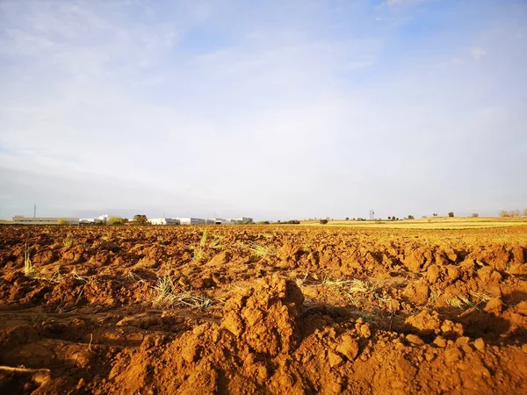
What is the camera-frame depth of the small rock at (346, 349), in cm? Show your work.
Opposite edges: (340, 340), (358, 353)
Actual size across the view ≈ 21.1 cm
Size in the image = √((358 − 340)² + (353 − 340)²) = 22 px
Focal length ≈ 310 px
Depth = focal length × actual size / size in the image = 310 × 21.1 / 22 = 297.3 cm
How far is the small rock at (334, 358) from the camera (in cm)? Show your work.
Opposite edges: (332, 351), (332, 367)
Actual size across the view ≈ 15.0 cm
Size in the image = 367 − 351 = 16 px
Depth = focal length × actual size / size in the image = 310 × 15.0 / 16 = 290.6 cm
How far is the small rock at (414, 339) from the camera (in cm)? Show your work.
Opposite edges: (405, 338), (423, 341)
Actual size across the view ≈ 18.4 cm
Size in the image = √((423 − 405)² + (341 − 338)²) = 18 px
Depth = focal length × actual size / size in the image = 310 × 18.4 / 18 = 316.9 cm
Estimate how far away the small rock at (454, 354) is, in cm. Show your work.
Opposite edges: (444, 355), (462, 355)
Actual size across the view ≈ 15.6 cm
Size in the image = 462 − 444 = 18 px
Depth = focal length × actual size / size in the image = 310 × 15.6 / 18 = 268.7 cm
